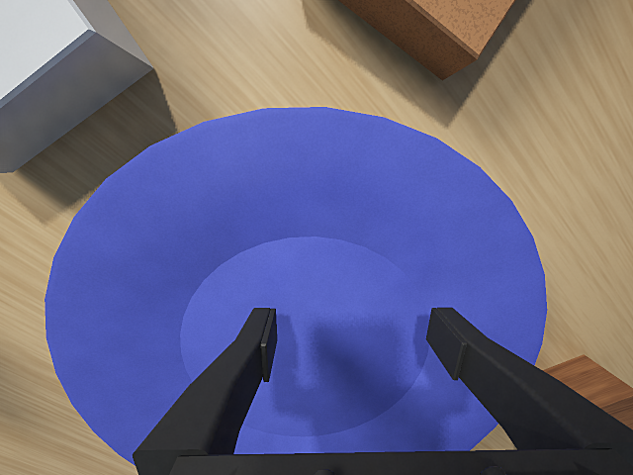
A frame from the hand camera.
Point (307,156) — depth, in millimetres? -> 91 millimetres
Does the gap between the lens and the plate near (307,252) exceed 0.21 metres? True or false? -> false
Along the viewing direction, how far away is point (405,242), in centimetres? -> 11.2 centimetres
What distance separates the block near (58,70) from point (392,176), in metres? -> 0.117 metres
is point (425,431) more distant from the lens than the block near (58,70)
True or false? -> true
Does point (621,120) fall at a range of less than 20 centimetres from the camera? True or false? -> true
